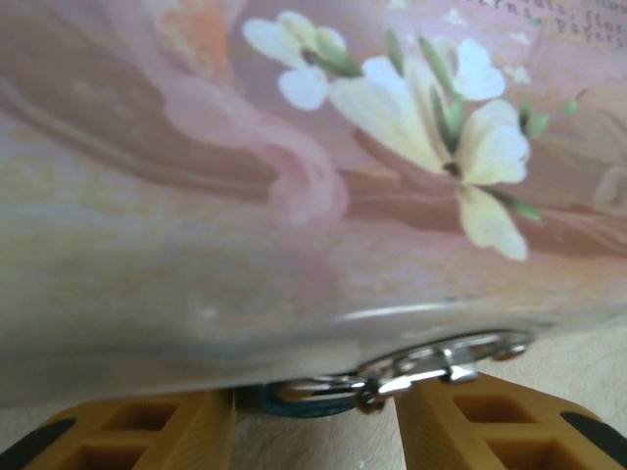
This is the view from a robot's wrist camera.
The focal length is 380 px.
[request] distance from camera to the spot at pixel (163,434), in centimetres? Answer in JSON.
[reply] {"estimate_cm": 5.9}
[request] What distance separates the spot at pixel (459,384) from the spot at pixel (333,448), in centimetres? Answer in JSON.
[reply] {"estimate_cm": 5.2}
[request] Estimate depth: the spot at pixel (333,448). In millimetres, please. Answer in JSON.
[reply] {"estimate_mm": 107}
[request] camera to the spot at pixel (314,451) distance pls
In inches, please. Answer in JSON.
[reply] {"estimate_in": 4.1}
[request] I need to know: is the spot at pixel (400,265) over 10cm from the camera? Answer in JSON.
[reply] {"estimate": false}
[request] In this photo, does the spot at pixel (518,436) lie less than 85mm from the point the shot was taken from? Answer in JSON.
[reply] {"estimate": true}
